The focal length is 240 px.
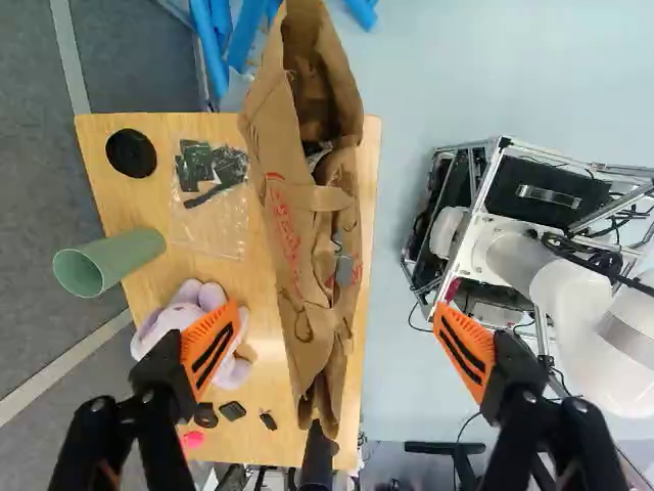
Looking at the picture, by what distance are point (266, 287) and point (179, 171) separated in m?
0.300

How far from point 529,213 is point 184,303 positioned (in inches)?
35.00

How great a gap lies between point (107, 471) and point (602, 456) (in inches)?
7.05

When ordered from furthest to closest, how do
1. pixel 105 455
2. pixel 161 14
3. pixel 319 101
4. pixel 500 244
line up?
pixel 161 14 → pixel 500 244 → pixel 319 101 → pixel 105 455

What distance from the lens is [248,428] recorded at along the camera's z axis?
30.00 inches

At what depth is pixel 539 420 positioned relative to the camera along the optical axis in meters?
0.095

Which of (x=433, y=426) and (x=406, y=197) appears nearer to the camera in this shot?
(x=406, y=197)

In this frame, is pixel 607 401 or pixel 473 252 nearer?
pixel 607 401

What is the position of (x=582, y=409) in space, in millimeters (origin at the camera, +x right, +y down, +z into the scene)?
(101, 64, 96)

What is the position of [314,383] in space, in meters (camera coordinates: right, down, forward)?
(-0.023, 0.137, 0.258)

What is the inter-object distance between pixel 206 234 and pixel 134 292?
0.869 ft

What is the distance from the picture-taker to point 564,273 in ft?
1.468

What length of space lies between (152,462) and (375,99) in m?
1.257

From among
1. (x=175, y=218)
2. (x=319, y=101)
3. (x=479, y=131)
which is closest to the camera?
(x=319, y=101)

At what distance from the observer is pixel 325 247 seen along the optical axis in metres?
0.211

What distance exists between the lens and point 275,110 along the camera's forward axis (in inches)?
7.95

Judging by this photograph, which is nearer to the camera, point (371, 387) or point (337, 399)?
point (337, 399)

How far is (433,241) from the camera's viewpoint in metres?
0.794

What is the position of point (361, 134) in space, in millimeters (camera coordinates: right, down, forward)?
(20, -94, 191)

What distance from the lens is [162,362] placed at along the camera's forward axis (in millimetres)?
113

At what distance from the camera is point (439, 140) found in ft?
3.647

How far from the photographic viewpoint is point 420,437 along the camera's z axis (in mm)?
1771

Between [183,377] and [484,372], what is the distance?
0.145m
